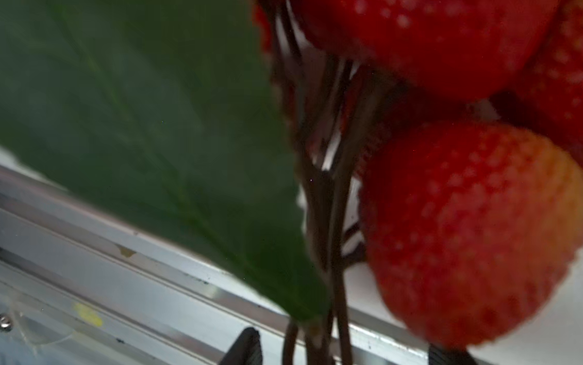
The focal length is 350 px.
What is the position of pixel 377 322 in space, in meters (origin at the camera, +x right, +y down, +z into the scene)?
(0.035, 0.052, 0.139)

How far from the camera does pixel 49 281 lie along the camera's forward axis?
0.21 meters

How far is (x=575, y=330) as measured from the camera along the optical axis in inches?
4.29

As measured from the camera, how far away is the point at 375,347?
142 mm

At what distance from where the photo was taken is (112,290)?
19.0 centimetres

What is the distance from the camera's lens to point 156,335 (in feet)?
0.61

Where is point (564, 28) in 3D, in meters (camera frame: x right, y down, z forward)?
(0.040, -0.021, 0.044)

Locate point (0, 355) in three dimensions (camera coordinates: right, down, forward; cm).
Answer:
(-16.3, 9.0, 23.5)

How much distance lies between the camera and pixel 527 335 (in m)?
0.12

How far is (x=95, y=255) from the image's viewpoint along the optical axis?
187 millimetres

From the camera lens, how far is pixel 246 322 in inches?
6.44

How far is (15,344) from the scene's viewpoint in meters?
0.23

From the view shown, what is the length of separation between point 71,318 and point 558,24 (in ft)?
0.78
